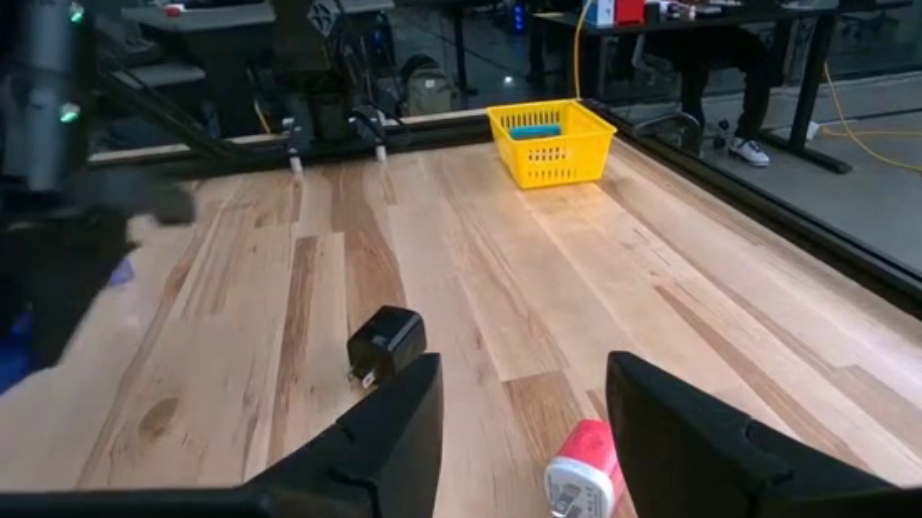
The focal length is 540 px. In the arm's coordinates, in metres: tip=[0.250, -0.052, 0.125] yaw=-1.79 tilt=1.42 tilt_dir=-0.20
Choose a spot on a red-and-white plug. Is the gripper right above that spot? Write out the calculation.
Red-and-white plug: at (582, 475)
Spot straight below the gripper: below the image
Error right in the image ≈ 0.023 m
Error up in the image ≈ 0.068 m
Image right, in the arm's axes = (cos(yaw), sin(yaw)) = (cos(-1.79), sin(-1.79)) = (-0.217, -0.976)
Image up, in the arm's axes = (-sin(yaw), cos(yaw)) = (0.976, -0.217)
Move = error right · image right + error up · image up = 0.023 · (-0.217, -0.976) + 0.068 · (0.976, -0.217) = (0.061, -0.037) m
Goal = tip + move = (0.250, -0.052) + (0.061, -0.037) = (0.311, -0.089) m
Length of the move = √(0.061² + (-0.037)²) = 0.071 m
Lined up (within 0.02 m)? 0.071 ≥ 0.02, so no
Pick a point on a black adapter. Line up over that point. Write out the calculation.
Black adapter: at (383, 345)
Spot straight below the gripper: below the image
Error right in the image ≈ -0.076 m
Error up in the image ≈ 0.165 m
Image right, in the arm's axes = (cos(yaw), sin(yaw)) = (cos(-1.79), sin(-1.79)) = (-0.217, -0.976)
Image up, in the arm's axes = (-sin(yaw), cos(yaw)) = (0.976, -0.217)
Move = error right · image right + error up · image up = -0.076 · (-0.217, -0.976) + 0.165 · (0.976, -0.217) = (0.178, 0.038) m
Goal = tip + move = (0.250, -0.052) + (0.178, 0.038) = (0.428, -0.014) m
Length of the move = √(0.178² + 0.038²) = 0.182 m
Lined up before the move (within 0.02 m)? 0.182 ≥ 0.02, so no
